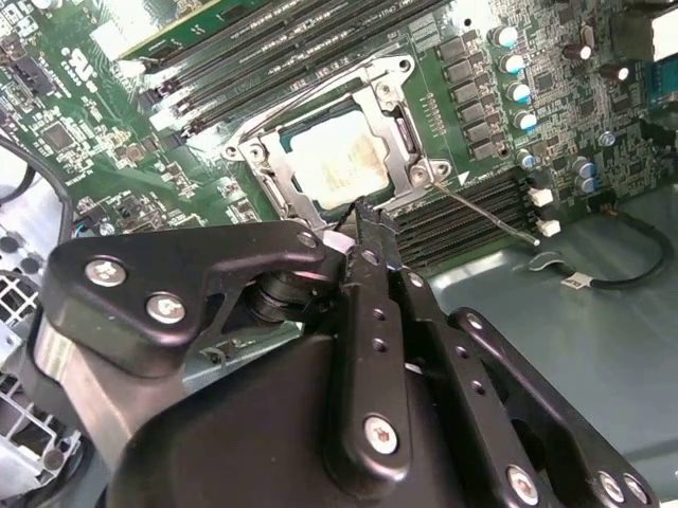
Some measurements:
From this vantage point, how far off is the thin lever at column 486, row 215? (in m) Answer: 0.229 metres
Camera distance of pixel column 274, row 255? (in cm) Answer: 10.0 centimetres
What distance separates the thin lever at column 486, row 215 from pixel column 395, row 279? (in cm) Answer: 12.6 centimetres
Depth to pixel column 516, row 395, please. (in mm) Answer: 99 millimetres
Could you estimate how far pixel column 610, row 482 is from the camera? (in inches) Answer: 3.1 inches
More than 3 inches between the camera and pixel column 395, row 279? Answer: yes
